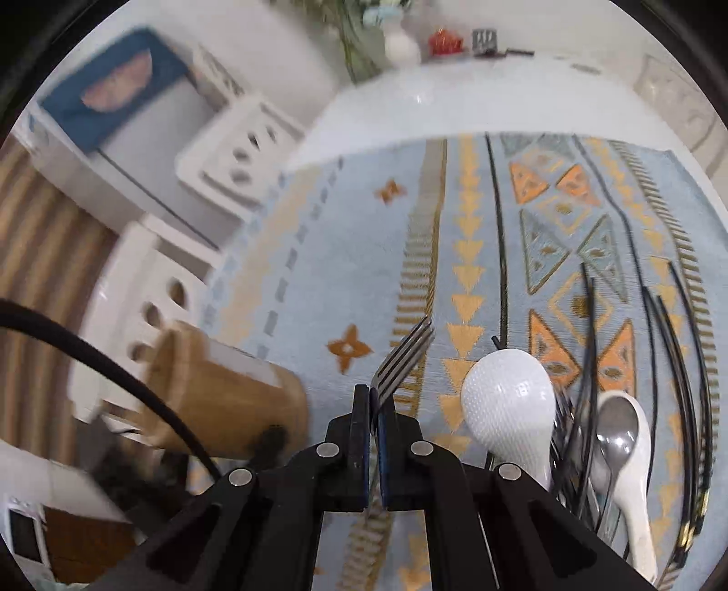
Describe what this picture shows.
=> A black gripper holds a fork above a table with a blue patterned cloth, with spoons, chopsticks and other utensils on the right and a tipped wooden container on the left.
From the camera, how far is the fork at pixel (403, 359)? Use m. Just the number.
=> 0.123
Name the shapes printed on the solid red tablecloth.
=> The tablecloth is blue, with triangles and flowers.
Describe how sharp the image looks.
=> Somewhat soft, with blur toward the left side.
